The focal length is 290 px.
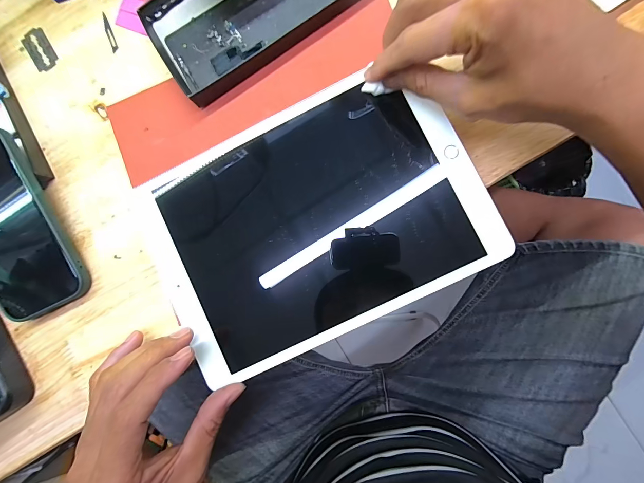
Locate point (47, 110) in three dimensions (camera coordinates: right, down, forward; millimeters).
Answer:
(-243, -116, 259)

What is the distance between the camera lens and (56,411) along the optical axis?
246mm

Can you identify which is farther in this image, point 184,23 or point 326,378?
point 326,378

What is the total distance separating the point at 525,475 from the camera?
0.352 metres

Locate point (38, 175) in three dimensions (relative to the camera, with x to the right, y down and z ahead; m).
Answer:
(-0.234, -0.054, 0.242)

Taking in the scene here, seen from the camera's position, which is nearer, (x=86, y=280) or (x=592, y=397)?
(x=86, y=280)

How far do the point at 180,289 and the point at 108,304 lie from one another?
76mm

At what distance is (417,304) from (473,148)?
0.744 meters

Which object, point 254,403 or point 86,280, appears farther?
point 254,403

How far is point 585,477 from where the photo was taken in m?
0.844

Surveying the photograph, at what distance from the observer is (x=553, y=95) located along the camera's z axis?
157 mm

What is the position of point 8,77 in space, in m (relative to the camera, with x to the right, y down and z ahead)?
(-0.276, -0.144, 0.258)

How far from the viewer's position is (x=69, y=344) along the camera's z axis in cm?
25.0

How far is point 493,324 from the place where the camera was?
0.401 metres

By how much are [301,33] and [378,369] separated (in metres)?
0.431

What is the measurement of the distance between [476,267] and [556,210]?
33.1 centimetres

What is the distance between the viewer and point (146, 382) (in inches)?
6.93

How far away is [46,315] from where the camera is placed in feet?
0.823

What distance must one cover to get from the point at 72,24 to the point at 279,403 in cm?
46.0

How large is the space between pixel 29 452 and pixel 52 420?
0.108 feet

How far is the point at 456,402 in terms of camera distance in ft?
1.242
